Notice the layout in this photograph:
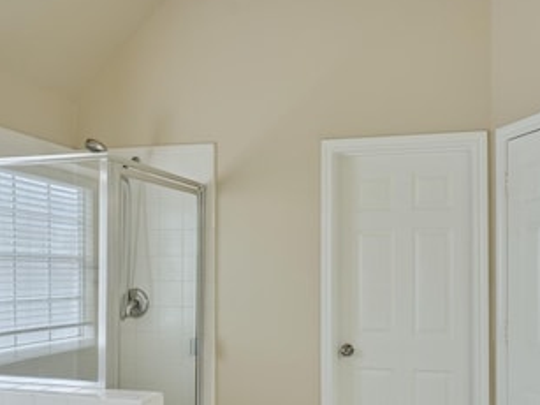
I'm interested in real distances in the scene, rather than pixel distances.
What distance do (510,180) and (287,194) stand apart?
46.4 inches

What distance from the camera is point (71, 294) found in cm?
239

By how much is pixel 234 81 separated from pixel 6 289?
1606 mm

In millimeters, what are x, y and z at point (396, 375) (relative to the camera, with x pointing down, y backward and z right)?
(951, -2650, 696)

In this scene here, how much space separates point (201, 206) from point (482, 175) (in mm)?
1556

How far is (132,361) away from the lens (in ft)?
7.87

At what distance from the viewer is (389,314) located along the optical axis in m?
2.70

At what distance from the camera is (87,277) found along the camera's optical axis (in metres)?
2.33

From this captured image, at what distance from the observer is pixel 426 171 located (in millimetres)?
2712

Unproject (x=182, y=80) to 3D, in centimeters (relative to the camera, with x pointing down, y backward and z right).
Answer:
(-70, -321, -49)

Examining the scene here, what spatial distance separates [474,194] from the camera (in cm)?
255

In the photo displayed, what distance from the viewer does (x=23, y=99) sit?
304 cm

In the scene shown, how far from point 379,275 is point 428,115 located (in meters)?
0.89

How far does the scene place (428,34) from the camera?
8.97ft

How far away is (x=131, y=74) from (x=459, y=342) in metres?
2.47

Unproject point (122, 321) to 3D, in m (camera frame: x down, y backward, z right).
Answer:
(0.54, -2.34, -0.65)

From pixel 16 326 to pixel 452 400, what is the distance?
7.16ft

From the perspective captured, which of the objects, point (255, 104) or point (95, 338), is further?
point (255, 104)

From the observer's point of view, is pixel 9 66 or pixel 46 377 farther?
pixel 9 66

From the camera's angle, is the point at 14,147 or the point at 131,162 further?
the point at 14,147

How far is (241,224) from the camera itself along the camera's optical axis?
2.97 m
